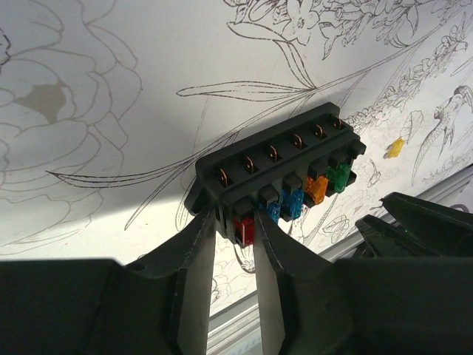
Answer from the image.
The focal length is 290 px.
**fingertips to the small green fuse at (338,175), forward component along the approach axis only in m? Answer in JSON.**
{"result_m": 0.024}

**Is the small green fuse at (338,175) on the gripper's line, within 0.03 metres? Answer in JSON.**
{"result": false}

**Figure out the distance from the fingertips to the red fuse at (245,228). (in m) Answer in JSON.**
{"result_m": 0.016}

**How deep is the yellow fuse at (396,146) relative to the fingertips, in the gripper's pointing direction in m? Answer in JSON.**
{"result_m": 0.115}

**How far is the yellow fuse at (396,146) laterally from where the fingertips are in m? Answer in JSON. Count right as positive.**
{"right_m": 0.157}

